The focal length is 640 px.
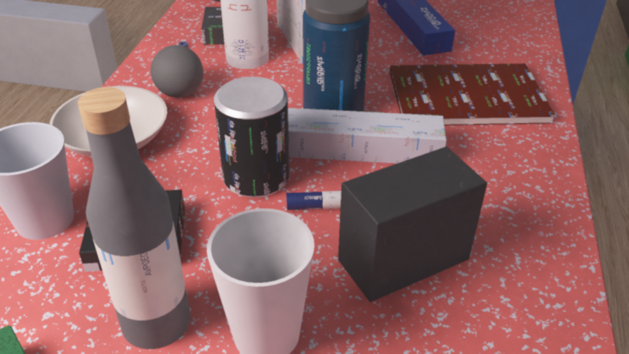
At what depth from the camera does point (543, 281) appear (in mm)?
601

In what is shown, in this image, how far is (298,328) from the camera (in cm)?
52.7

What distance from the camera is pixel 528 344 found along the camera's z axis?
54.7cm

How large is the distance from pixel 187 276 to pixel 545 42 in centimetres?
65.6

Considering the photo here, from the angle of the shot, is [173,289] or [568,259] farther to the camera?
[568,259]

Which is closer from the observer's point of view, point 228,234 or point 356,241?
point 228,234

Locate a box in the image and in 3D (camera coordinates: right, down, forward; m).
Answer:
[363, 135], at (0.054, -0.046, 0.712)

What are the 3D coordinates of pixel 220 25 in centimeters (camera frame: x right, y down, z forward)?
(-13.6, -22.0, 93.1)

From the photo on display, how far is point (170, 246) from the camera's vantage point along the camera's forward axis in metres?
0.490

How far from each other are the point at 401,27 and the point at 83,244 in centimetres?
59.6

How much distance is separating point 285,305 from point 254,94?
0.245m

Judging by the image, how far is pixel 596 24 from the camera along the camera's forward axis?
1.650m

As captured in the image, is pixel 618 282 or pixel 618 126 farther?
pixel 618 126

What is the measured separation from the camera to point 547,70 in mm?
895

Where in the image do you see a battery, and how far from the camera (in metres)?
(313,200), 0.662 metres

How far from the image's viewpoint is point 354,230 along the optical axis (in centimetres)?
56.0

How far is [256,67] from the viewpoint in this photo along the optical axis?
0.894 m

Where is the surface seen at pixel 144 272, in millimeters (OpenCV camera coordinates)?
(-127, 71, 480)

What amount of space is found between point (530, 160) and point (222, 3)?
438 mm

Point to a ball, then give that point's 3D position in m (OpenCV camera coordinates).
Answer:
[177,71], at (-0.169, -0.130, 0.788)

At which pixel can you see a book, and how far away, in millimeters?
[472, 93], 827 millimeters
